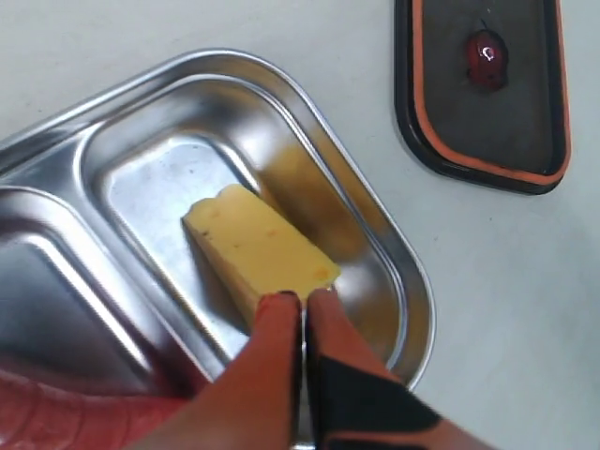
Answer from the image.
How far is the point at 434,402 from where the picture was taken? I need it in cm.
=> approximately 26.2 cm
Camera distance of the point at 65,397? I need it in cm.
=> approximately 16.2 cm
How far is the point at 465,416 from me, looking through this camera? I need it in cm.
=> approximately 27.0 cm
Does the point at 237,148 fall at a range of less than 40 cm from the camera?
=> yep
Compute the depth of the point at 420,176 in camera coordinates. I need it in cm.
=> approximately 28.6 cm
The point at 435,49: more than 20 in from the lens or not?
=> nope
